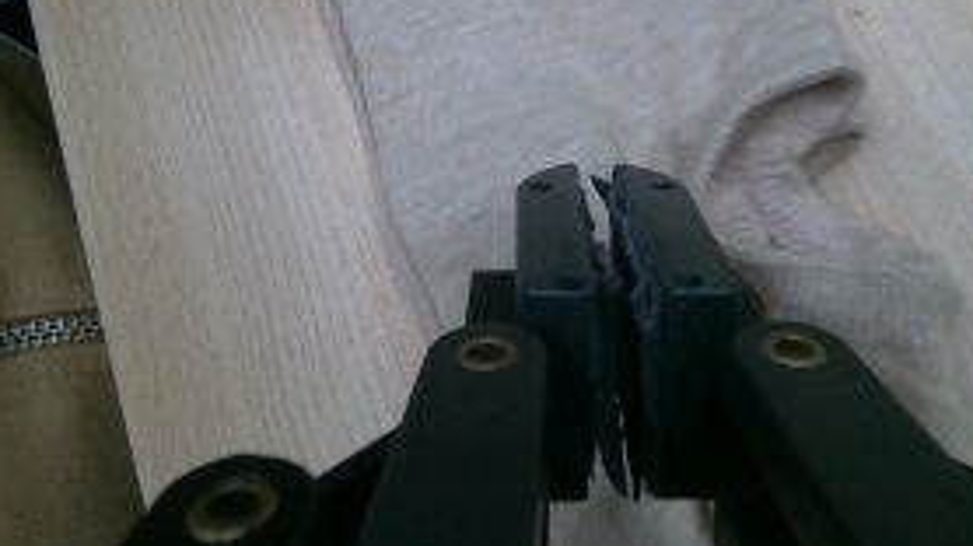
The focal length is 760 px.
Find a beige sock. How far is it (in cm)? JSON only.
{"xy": [579, 22], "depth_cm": 14.9}
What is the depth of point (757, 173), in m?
0.117
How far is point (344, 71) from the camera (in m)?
0.157
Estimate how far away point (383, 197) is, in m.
0.148
